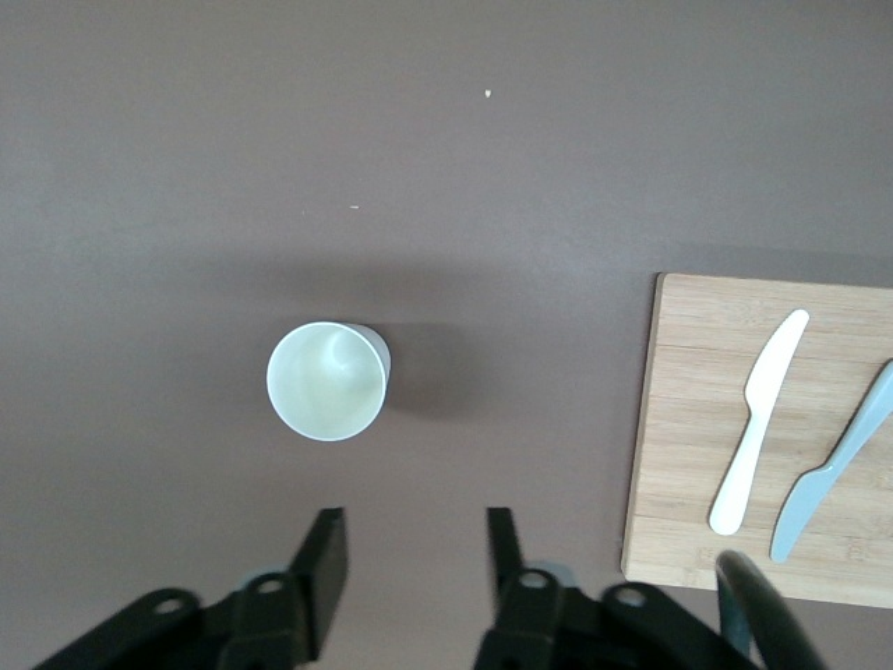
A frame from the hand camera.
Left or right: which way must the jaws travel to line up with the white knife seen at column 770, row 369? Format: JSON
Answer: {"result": "right"}
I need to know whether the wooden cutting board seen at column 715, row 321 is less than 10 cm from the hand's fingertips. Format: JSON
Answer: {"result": false}
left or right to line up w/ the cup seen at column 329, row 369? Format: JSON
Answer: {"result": "left"}
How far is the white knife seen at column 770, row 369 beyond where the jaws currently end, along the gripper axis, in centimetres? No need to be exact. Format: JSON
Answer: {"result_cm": 22}
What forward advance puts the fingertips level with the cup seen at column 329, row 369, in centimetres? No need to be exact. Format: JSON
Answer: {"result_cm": 25}
